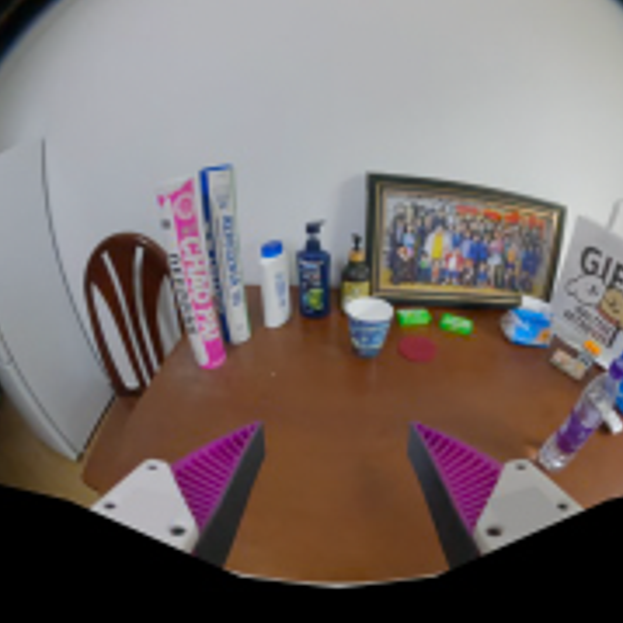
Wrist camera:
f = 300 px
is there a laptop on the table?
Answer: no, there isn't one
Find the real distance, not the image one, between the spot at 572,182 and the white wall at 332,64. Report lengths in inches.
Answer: 31.8 inches
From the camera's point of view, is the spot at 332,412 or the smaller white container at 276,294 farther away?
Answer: The smaller white container
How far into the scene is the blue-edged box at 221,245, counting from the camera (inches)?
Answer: 21.8 inches
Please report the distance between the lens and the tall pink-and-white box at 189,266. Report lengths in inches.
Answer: 19.3 inches
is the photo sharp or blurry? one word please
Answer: blurry
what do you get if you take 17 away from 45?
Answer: it's 28
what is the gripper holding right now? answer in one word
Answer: nothing
